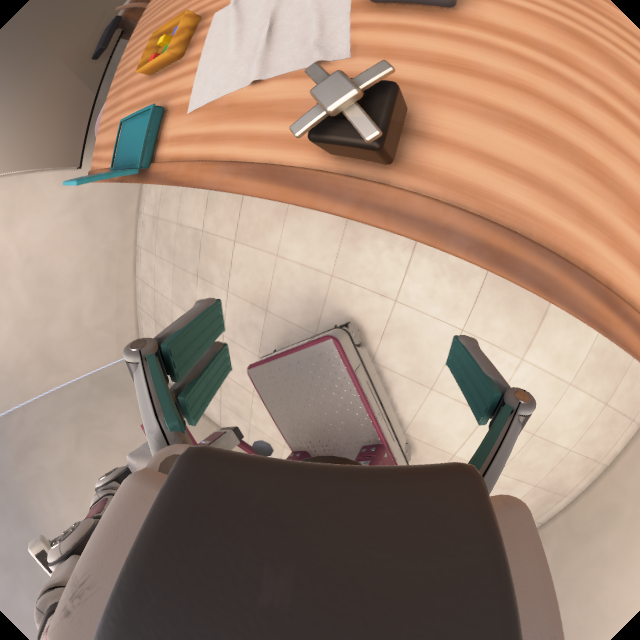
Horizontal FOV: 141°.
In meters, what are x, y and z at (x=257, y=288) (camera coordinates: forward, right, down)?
(1.336, -0.329, -0.166)

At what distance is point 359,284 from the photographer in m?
1.079

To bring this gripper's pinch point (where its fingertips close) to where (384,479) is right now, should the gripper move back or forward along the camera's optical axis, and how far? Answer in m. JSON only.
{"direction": "back", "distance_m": 0.113}

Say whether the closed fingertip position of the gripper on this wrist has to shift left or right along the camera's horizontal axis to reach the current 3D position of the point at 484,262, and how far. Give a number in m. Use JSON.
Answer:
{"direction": "right", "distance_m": 0.154}

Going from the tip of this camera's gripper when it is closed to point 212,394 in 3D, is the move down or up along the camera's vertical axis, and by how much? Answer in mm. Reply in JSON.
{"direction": "down", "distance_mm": 25}

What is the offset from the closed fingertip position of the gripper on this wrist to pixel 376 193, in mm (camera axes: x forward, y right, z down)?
(118, 51, -146)

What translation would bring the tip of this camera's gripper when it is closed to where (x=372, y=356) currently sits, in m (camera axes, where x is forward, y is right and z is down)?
(1.010, 0.226, 0.151)

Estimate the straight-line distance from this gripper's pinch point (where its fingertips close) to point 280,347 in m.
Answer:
1.267

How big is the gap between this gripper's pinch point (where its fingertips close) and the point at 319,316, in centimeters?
107.9

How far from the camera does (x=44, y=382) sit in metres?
1.317

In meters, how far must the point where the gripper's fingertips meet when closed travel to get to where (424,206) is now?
0.188

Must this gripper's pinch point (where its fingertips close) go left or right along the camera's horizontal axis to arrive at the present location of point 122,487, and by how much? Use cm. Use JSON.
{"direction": "left", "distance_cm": 4.6}

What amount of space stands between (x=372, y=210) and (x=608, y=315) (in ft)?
0.978

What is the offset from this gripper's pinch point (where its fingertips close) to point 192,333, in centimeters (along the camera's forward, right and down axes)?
(-3.1, -6.3, -0.7)

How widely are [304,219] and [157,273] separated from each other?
1.409 m

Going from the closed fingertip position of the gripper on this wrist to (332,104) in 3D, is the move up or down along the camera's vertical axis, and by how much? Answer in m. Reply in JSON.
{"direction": "up", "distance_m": 0.183}

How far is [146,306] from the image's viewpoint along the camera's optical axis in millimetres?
2015

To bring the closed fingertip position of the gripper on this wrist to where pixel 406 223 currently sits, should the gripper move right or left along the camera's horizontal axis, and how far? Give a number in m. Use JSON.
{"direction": "right", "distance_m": 0.080}

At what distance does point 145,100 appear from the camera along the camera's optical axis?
393mm

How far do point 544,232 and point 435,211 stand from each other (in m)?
0.122
